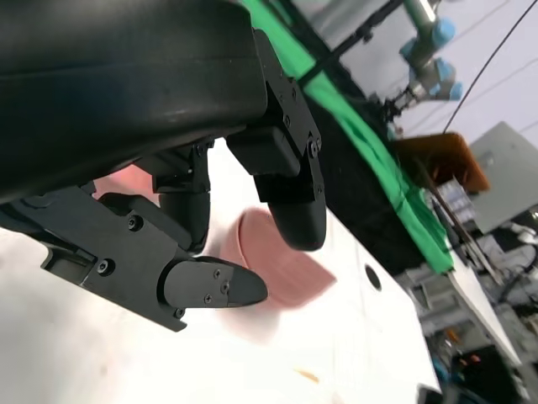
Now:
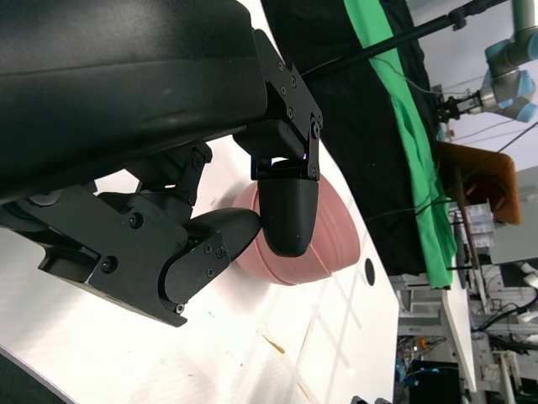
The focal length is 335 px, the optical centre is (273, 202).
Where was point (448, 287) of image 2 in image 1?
[452, 269]
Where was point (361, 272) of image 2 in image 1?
[365, 280]
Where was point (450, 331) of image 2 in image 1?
[473, 312]
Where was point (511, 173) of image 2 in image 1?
[464, 146]
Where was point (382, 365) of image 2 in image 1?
[419, 365]
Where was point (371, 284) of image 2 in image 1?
[379, 290]
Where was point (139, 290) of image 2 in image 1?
on the gripper
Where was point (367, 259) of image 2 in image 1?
[367, 267]
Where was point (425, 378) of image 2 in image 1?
[469, 370]
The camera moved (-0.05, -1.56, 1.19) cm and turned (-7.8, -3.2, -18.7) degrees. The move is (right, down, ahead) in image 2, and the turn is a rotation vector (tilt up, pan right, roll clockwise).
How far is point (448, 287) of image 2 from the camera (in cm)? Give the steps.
Same point in image 1: (452, 269)
Lens distortion: small
Corrected for the turn = (452, 269) rotated by (7.8, 3.2, 18.7) degrees = (447, 281)
Parallax in y = 281 - 287 = -6 px, too small to triangulate
Estimated depth ≈ 104.2 cm
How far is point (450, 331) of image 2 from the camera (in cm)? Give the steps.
Same point in image 1: (473, 312)
Lens distortion: small
Corrected for the turn = (473, 312) rotated by (7.8, 3.2, 18.7) degrees = (450, 326)
Parallax in y = 326 - 331 = -5 px, too small to triangulate
Estimated depth ≈ 117.8 cm
